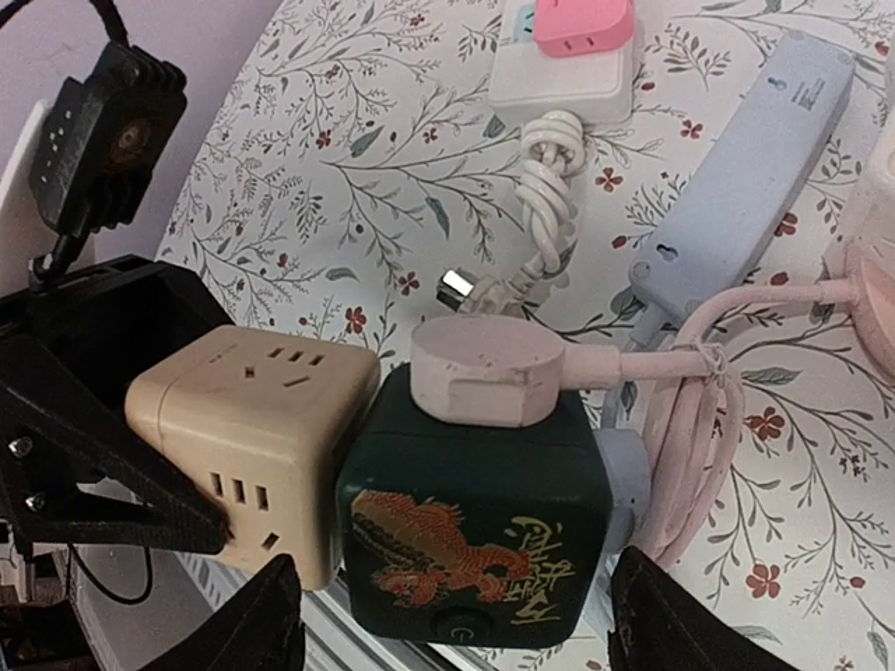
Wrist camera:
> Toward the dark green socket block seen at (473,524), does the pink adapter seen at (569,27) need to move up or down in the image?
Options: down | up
down
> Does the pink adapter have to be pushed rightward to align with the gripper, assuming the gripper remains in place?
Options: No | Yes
No
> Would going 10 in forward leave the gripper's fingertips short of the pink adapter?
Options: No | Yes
No
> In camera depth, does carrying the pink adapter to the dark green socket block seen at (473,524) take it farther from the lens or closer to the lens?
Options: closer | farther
closer
